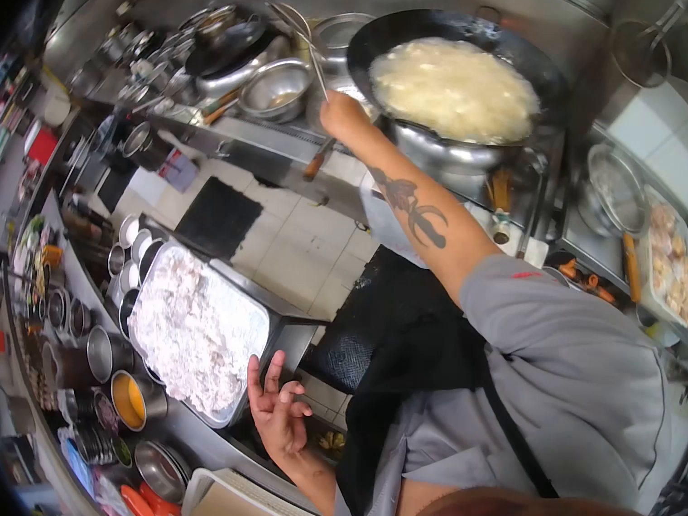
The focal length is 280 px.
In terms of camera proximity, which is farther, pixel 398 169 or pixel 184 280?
pixel 184 280

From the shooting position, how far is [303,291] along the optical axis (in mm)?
1589

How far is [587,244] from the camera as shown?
0.574 metres

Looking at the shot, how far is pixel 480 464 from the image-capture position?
0.134m

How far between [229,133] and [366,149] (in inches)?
32.70

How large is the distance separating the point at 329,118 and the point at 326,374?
129.9 centimetres

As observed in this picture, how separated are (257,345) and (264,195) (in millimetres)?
1305

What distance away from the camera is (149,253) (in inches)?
27.76

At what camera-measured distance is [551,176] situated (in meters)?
0.713

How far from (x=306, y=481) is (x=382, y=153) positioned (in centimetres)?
50.0

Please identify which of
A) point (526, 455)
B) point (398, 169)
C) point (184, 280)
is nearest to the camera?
point (526, 455)

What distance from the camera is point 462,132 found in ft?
2.036

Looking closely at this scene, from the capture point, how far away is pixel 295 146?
0.906 meters

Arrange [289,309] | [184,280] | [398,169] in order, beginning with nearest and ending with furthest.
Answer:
1. [398,169]
2. [184,280]
3. [289,309]

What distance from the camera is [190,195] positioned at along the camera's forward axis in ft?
6.213

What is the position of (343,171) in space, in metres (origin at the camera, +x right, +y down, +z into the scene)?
(-0.004, -0.267, 0.836)

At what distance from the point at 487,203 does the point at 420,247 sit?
0.566 m

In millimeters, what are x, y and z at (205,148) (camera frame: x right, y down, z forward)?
(-964, -736, 1625)

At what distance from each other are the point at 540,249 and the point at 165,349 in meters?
1.041

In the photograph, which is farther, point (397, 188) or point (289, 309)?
point (289, 309)

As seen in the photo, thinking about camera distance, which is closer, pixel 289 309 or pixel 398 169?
pixel 398 169

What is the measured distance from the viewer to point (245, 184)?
1719 mm

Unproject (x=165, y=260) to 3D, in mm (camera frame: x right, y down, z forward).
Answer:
(-532, 8, 705)
